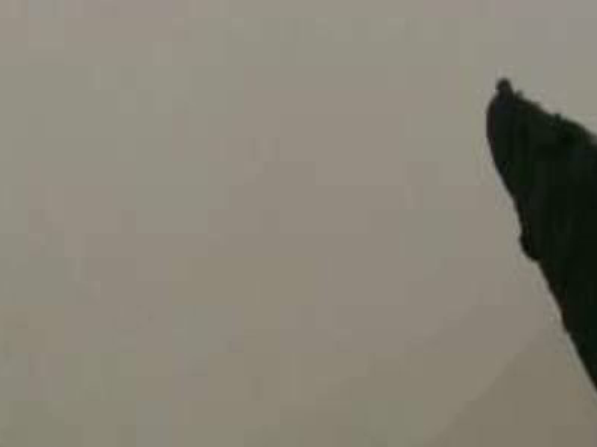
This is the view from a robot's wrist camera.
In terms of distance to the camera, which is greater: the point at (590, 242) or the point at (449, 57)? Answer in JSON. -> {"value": "point at (449, 57)"}
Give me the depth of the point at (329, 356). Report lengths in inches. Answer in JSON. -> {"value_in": 33.6}
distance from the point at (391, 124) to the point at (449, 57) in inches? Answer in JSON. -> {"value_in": 3.0}
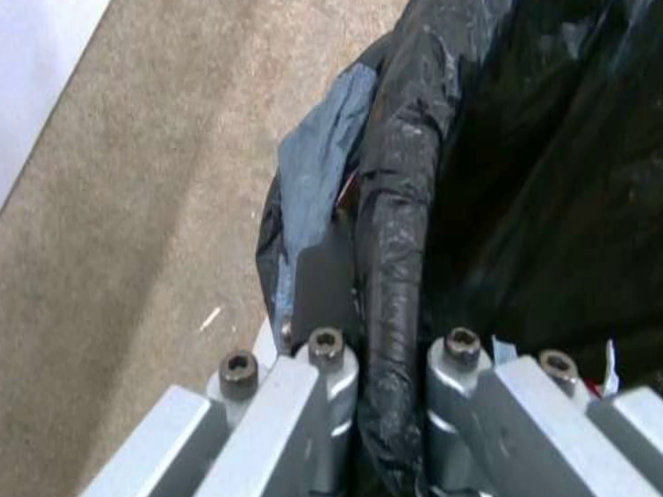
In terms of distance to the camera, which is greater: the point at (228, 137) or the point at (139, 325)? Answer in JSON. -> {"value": "point at (228, 137)"}
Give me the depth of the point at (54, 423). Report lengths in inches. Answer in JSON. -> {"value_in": 14.7}
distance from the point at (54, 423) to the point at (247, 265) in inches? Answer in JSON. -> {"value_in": 7.8}
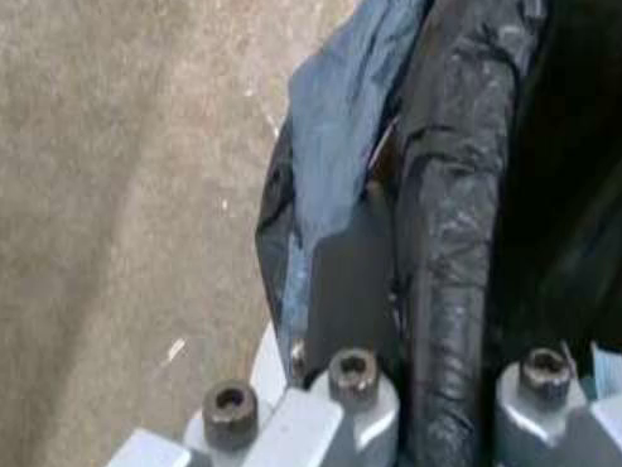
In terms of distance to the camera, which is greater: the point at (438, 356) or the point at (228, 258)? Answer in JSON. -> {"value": "point at (228, 258)"}
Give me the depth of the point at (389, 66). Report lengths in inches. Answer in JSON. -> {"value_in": 5.9}
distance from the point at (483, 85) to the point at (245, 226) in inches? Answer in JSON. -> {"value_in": 14.4}
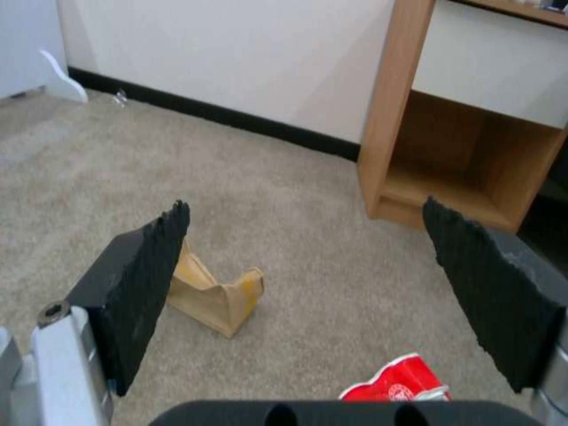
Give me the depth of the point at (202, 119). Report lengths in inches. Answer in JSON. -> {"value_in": 43.2}
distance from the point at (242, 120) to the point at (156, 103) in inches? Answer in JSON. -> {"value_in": 13.2}
